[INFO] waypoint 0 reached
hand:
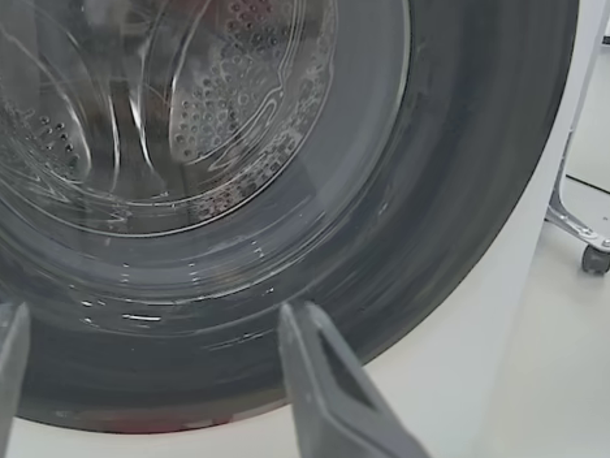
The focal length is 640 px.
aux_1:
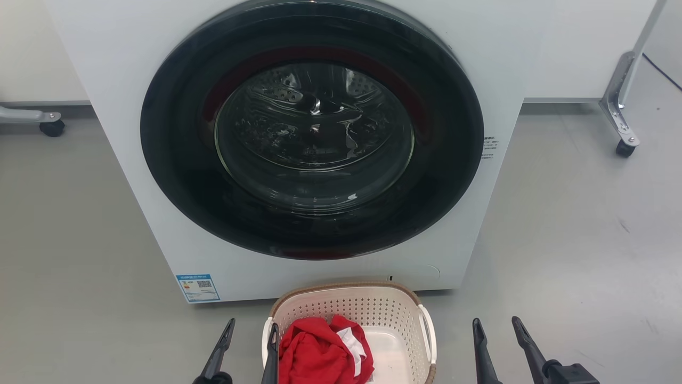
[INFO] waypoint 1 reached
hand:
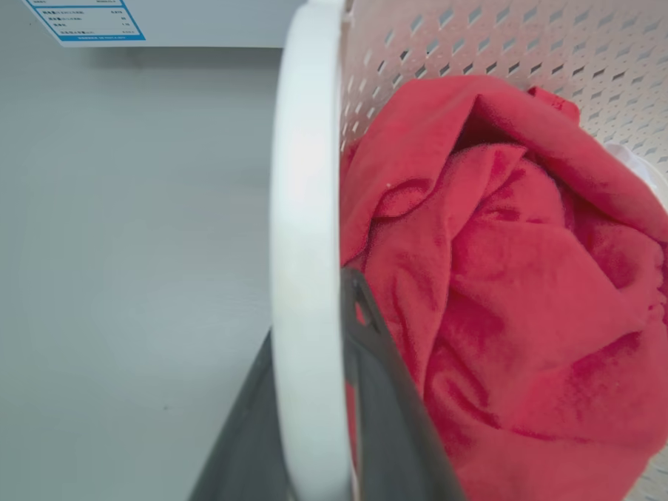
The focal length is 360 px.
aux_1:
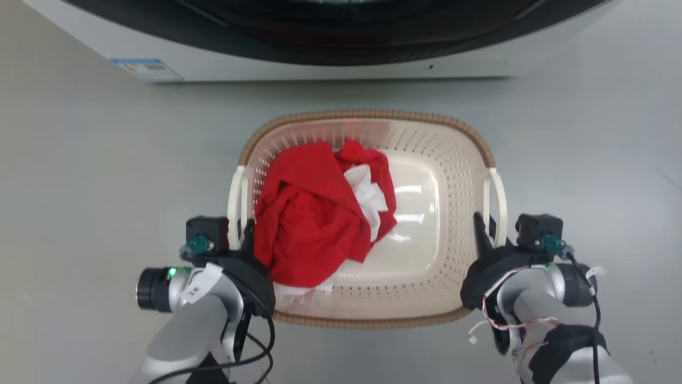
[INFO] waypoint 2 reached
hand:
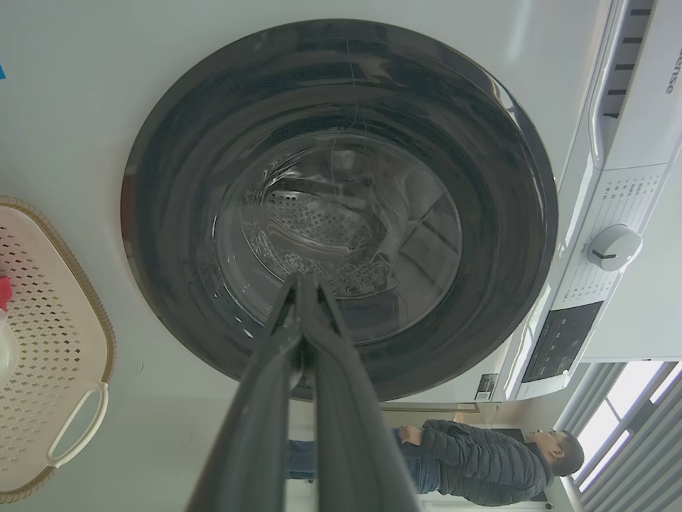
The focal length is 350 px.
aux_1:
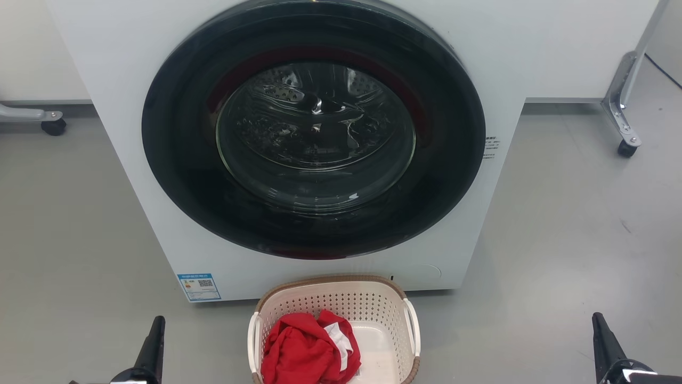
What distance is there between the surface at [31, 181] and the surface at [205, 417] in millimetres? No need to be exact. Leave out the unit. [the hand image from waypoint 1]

187

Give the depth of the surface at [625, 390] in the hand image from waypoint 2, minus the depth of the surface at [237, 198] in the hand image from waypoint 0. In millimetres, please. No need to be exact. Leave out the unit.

1850

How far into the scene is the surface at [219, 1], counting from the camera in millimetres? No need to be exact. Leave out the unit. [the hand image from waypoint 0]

404

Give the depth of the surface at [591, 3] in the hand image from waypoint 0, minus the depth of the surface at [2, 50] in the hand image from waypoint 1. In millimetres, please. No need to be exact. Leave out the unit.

237

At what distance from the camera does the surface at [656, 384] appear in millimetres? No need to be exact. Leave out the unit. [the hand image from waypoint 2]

2113

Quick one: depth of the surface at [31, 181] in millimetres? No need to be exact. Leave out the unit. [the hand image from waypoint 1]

224

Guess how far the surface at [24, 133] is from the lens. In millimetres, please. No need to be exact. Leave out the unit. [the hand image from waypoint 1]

228

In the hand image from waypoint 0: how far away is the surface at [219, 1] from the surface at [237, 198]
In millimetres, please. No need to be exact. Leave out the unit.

130

